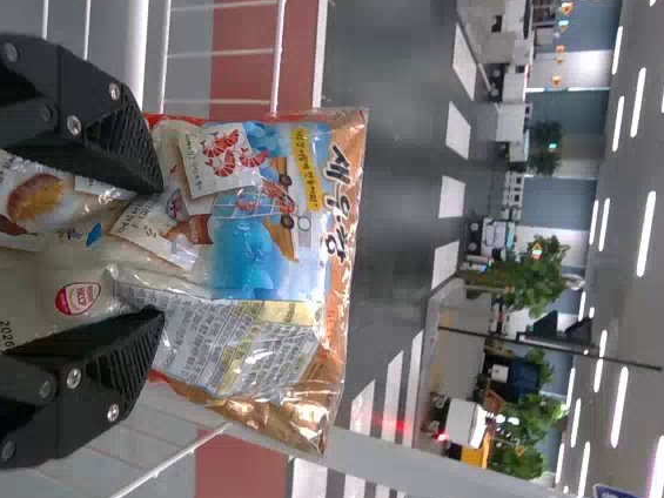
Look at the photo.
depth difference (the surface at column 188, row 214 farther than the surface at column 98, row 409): 2 centimeters.
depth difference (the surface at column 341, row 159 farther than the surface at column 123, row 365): 3 centimeters.
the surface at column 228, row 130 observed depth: 17 centimeters.
